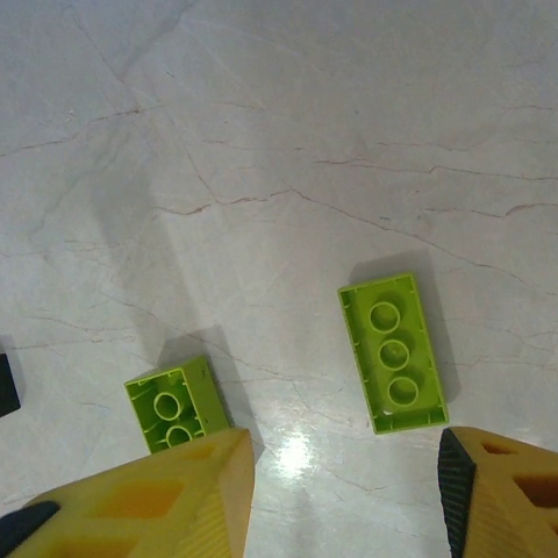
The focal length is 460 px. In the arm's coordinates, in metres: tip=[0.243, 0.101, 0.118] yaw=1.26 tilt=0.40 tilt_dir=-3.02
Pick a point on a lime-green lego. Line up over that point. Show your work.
Lime-green lego: at (383, 310)
Where the gripper would land: (388, 343)
Error right in the picture: about -0.002 m
Error up in the picture: about 0.013 m
Picture right, in the arm's axes = (cos(yaw), sin(yaw)) = (cos(1.26), sin(1.26)) = (0.306, 0.952)
Picture up, in the arm's axes = (-sin(yaw), cos(yaw)) = (-0.952, 0.306)
Move = error right * picture right + error up * picture up = -0.002 * (0.306, 0.952) + 0.013 * (-0.952, 0.306) = (-0.013, 0.002) m
Goal = tip + move = (0.243, 0.101) + (-0.013, 0.002) = (0.230, 0.103) m
Distance to move = sqrt((-0.013)^2 + 0.002^2) = 0.013 m
Lined up before moving (within 0.02 m)? 0.013 < 0.02, so yes
